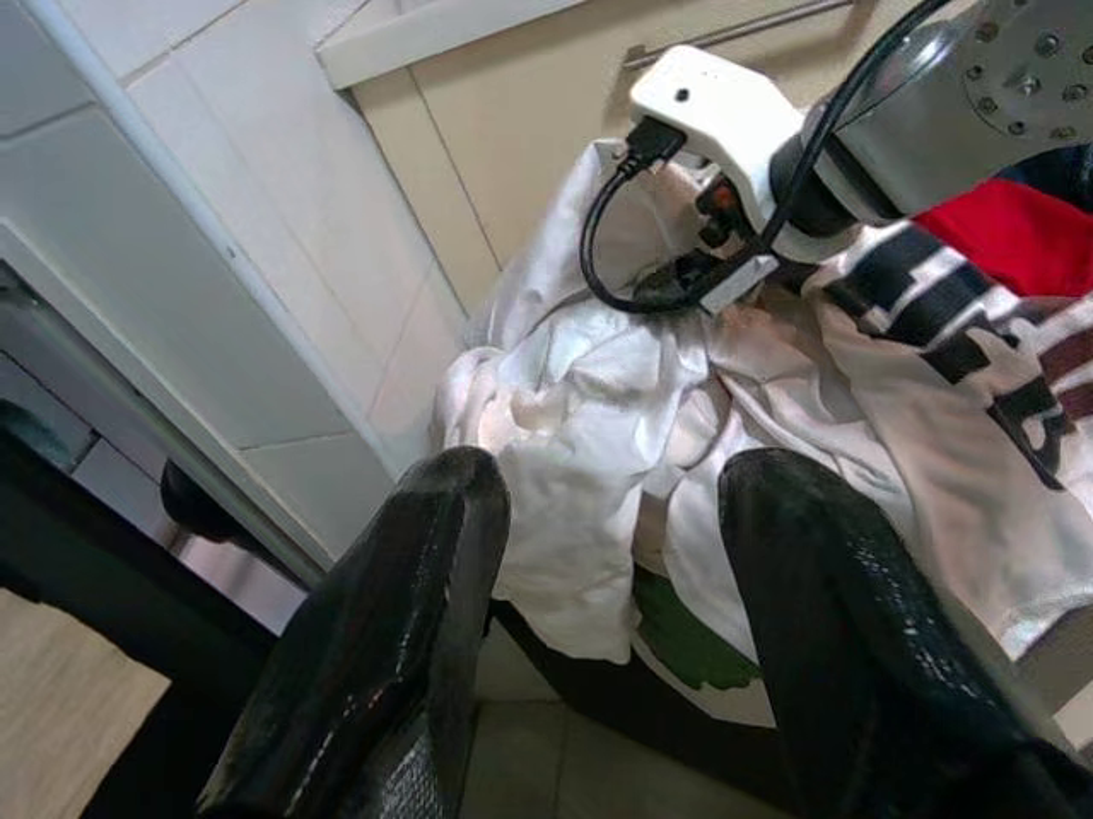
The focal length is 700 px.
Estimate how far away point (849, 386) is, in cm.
33.8
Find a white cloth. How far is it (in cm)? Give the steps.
Location: (612, 417)
Edges: (438, 404), (987, 397)
Apparent size = √((987 - 438)² + (404 - 397)²) = 549 px
True size ≈ 26.5 cm
Distance from the camera = focal length · true size / apparent size = 700 · 26.5 / 549 = 33.8 cm
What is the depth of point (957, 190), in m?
0.237
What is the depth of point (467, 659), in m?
0.076
